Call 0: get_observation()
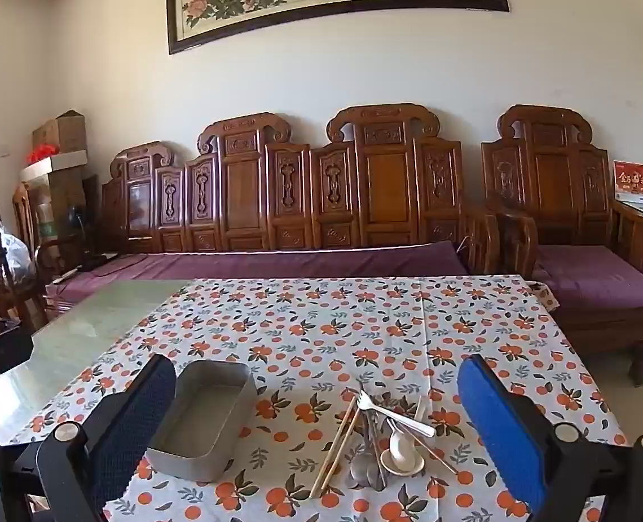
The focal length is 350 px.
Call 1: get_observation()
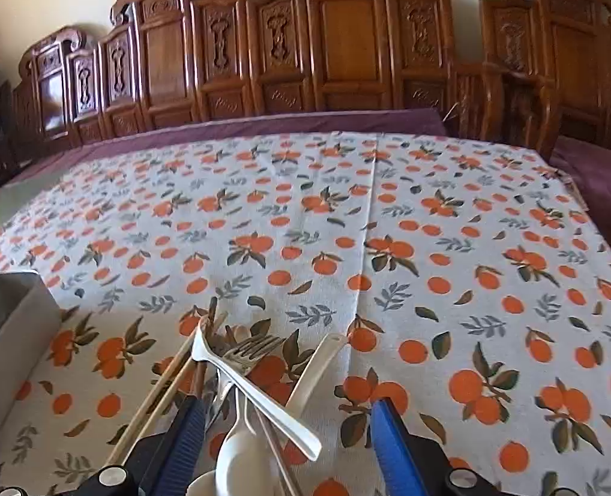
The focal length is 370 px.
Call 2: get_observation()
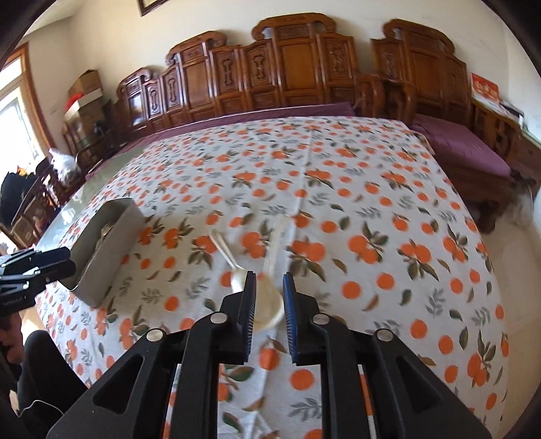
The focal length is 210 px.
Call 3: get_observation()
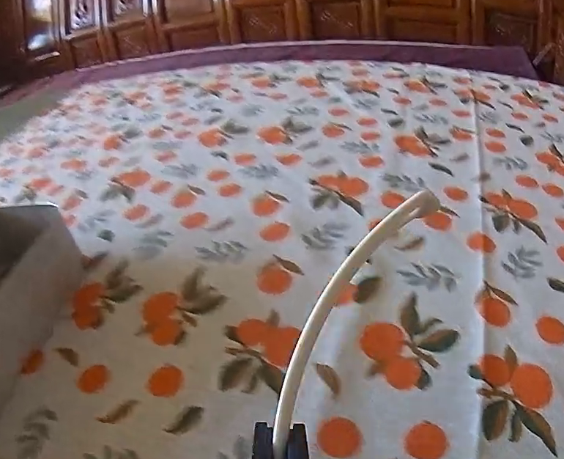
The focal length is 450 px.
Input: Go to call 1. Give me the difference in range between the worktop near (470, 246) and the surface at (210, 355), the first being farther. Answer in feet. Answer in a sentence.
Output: The worktop near (470, 246) is farther from the camera than the surface at (210, 355) by 0.4 ft.
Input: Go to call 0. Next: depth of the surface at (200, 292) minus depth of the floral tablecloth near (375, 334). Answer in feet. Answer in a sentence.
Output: Compared with the floral tablecloth near (375, 334), the surface at (200, 292) is farther from the lens by 0.9 ft.
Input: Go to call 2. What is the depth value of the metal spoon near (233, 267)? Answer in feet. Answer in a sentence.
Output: The metal spoon near (233, 267) lies at roughly 0.8 ft from the camera.
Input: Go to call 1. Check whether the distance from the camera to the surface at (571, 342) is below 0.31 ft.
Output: no
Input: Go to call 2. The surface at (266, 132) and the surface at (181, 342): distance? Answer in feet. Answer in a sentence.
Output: The Euclidean distance from the surface at (266, 132) to the surface at (181, 342) measures 1.9 ft.
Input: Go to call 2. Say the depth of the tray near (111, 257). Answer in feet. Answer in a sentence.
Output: Seen from the camera, the tray near (111, 257) lies at a depth of 0.9 ft.
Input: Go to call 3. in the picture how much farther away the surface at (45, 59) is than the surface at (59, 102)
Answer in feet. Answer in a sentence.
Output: From the camera, the surface at (45, 59) is more distant than the surface at (59, 102) by 2.8 ft.
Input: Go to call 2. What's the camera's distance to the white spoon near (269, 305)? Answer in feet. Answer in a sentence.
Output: The scene depth at the white spoon near (269, 305) is 0.7 ft.
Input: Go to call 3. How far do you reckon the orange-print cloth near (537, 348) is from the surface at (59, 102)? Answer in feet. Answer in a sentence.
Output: The real-world distance between the orange-print cloth near (537, 348) and the surface at (59, 102) is approximately 2.8 ft.
